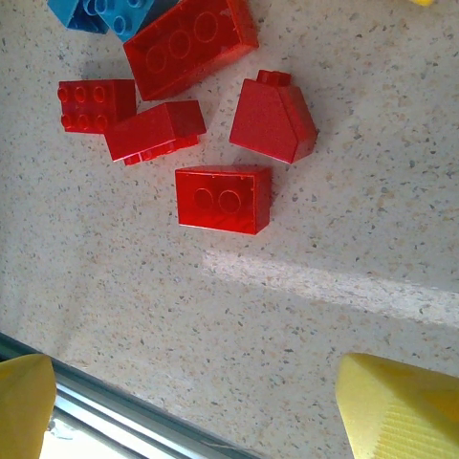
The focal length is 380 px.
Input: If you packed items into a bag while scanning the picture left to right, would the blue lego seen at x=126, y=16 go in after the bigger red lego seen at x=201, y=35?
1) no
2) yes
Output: 1
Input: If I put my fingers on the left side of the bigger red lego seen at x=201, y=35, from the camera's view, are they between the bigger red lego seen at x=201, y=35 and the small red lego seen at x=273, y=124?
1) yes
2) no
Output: 2
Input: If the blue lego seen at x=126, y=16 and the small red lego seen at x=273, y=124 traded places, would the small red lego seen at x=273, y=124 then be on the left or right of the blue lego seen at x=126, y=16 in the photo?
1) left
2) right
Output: 1
